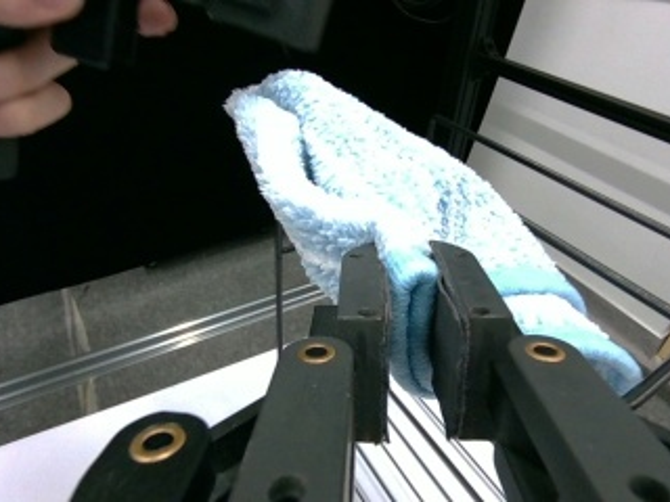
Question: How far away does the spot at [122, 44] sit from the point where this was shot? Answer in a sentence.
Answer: The camera sees the spot at [122, 44] at a depth of 16.7 centimeters.

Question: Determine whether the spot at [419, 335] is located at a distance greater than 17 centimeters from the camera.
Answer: no

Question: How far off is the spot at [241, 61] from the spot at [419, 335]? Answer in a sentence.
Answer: The segment joining the spot at [419, 335] and the spot at [241, 61] has a length of 119.9 centimeters.

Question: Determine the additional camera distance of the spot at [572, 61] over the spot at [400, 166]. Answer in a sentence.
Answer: The offset in depth of the spot at [572, 61] relative to the spot at [400, 166] is 108.2 centimeters.

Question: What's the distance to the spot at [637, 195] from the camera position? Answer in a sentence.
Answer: Measured from the camera, the spot at [637, 195] is 118.9 centimeters away.

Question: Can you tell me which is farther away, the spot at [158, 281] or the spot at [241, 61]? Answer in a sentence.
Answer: Of the spot at [158, 281] and the spot at [241, 61], the camera is farther from the spot at [158, 281].

